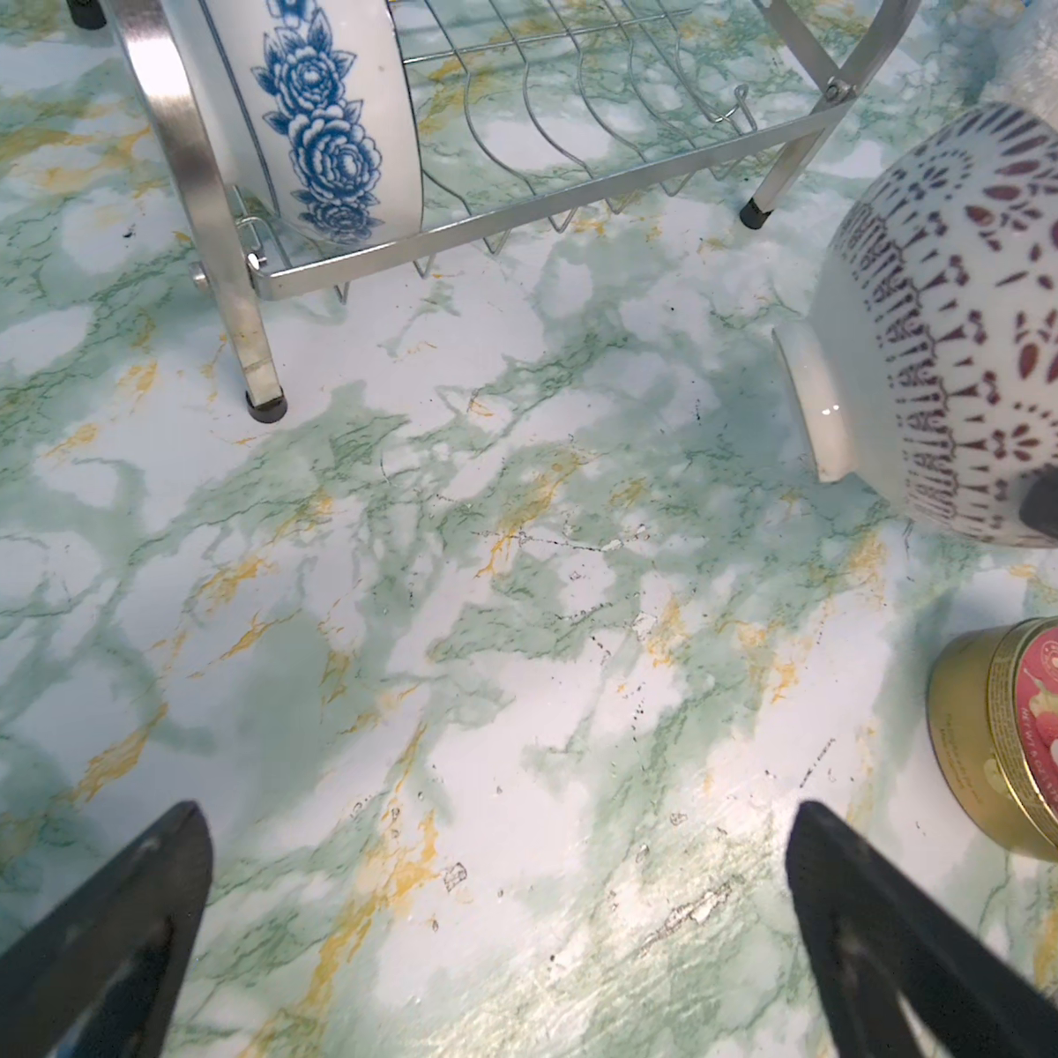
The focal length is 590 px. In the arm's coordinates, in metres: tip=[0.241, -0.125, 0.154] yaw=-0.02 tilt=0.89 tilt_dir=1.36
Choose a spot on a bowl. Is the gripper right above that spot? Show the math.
Bowl: pixel (973, 358)
Going straight down, the gripper lands at: (401, 793)
Gap right in the image ≈ 0.106 m
Gap up in the image ≈ 0.087 m
Image right, in the arm's axes = (cos(yaw), sin(yaw)) = (cos(-0.02), sin(-0.02)) = (1.000, -0.020)
Image up, in the arm's axes = (-sin(yaw), cos(yaw)) = (0.020, 1.000)
Move = gap right × image right + gap up × image up = 0.106 × (1.000, -0.020) + 0.087 × (0.020, 1.000) = (0.108, 0.085) m
New position = tip + move = (0.241, -0.125) + (0.108, 0.085) = (0.349, -0.040) m
Distance to move = √(0.108² + 0.085²) = 0.137 m
Lined up (within 0.02 m)? 0.137 ≥ 0.02, so no
